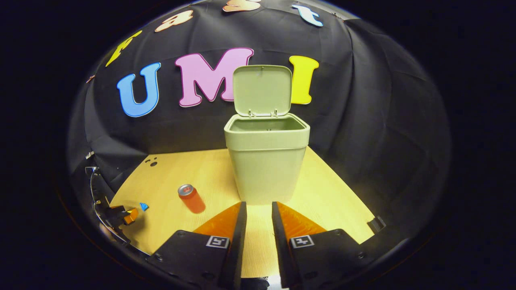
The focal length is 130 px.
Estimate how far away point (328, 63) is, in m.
0.462
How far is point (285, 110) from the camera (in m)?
0.432
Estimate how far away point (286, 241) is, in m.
0.069
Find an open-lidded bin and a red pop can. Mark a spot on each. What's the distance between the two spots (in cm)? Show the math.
Open-lidded bin: at (266, 132), depth ≈ 25.9 cm
Red pop can: at (188, 194), depth ≈ 31.1 cm
Gap across the image ≈ 28.2 cm
Depth gap = 31.1 - 25.9 = 5.2 cm
Total distance = √(gap across the image² + depth gap²) = √(28.2² + 5.2²) = 28.7 cm
